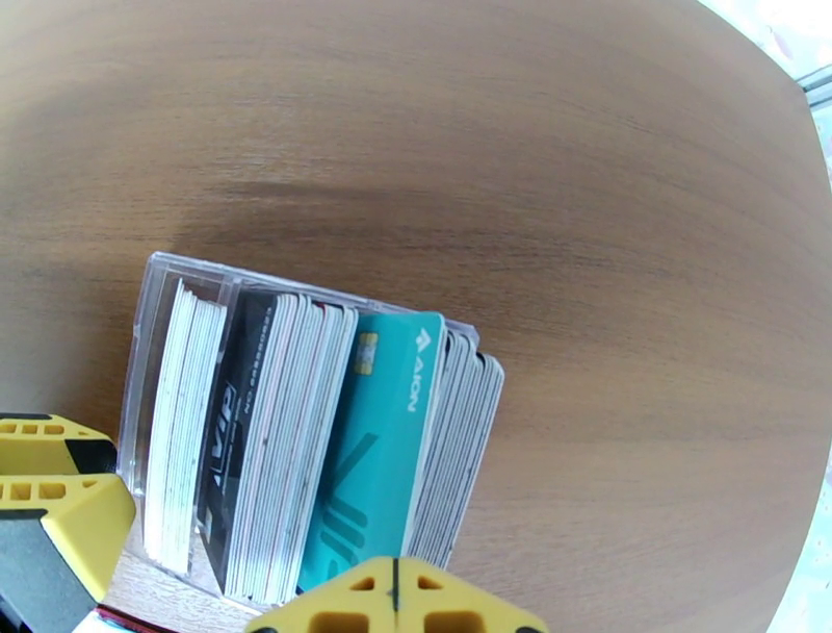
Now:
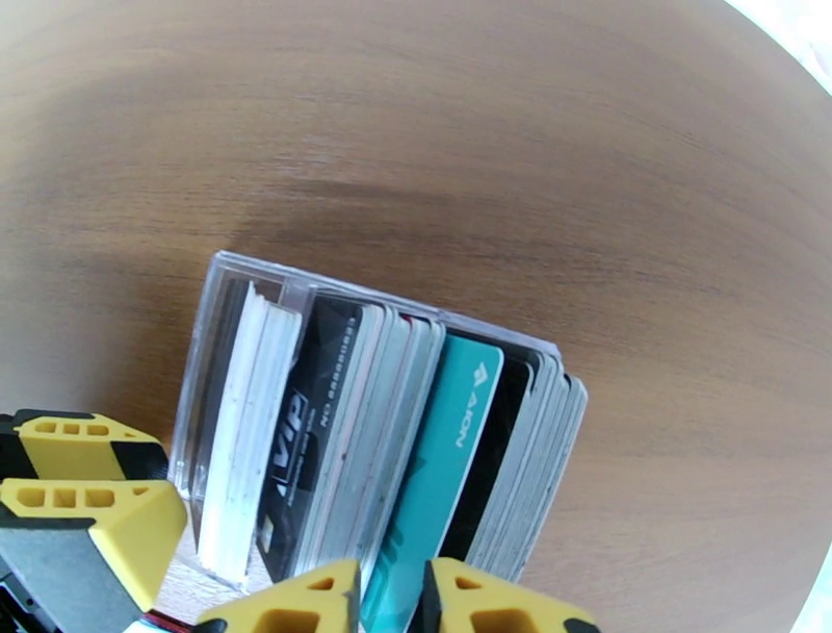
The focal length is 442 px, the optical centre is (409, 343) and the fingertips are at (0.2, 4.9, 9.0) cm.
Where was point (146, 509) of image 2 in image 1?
[94, 500]
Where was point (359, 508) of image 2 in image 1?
[284, 493]
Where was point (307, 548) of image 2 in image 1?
[237, 534]
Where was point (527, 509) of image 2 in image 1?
[448, 491]
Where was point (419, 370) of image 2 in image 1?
[334, 354]
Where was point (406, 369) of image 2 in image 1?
[320, 353]
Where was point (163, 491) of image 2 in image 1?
[111, 484]
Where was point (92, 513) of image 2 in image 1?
[44, 505]
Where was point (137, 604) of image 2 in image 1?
[91, 594]
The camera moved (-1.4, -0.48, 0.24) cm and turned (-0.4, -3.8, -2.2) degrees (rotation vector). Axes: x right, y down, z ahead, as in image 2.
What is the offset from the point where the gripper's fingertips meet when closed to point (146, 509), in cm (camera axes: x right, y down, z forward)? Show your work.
In image 1: (94, 500)
Lens distortion: too large to triangulate
Estimated depth ≈ 9.9 cm
Right of the camera ≈ -7.4 cm
Down from the camera ≈ 4.6 cm
From the fingertips = (right, down, depth) - fingertips = (-7.4, 4.6, 9.9) - (0.2, 4.9, 9.0) = (-7.6, -0.3, 0.9) cm
Is that point where the fingertips would close? no
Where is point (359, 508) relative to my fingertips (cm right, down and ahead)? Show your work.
In image 1: (284, 493)
Lens distortion: too large to triangulate
Estimated depth ≈ 10.1 cm
Right of the camera ≈ -1.2 cm
Down from the camera ≈ 4.0 cm
From the fingertips = (right, down, depth) - fingertips = (-1.2, 4.0, 10.1) - (0.2, 4.9, 9.0) = (-1.4, -0.9, 1.1) cm
Is that point where the fingertips would close? maybe
